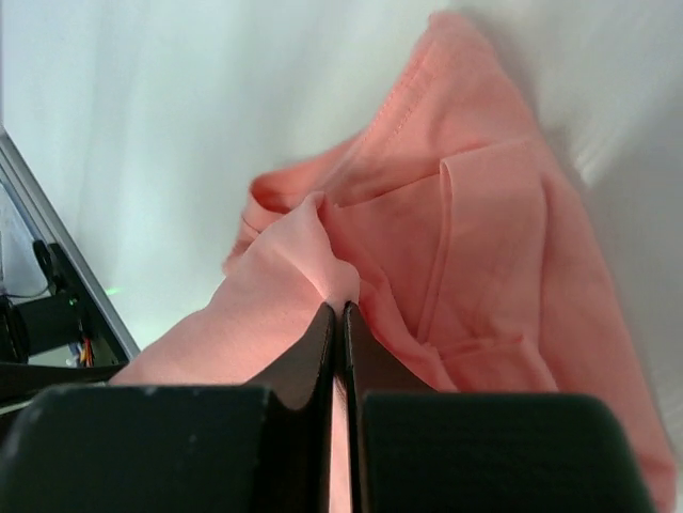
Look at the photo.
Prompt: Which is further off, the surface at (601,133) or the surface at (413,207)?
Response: The surface at (413,207)

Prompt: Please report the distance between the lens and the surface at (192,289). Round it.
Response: 35 centimeters

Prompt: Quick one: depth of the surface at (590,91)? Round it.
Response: 15 centimeters

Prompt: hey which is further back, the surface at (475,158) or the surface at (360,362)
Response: The surface at (475,158)

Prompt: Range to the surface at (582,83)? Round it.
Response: 15 centimeters

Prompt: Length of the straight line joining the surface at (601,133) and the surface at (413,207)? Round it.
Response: 8 centimeters

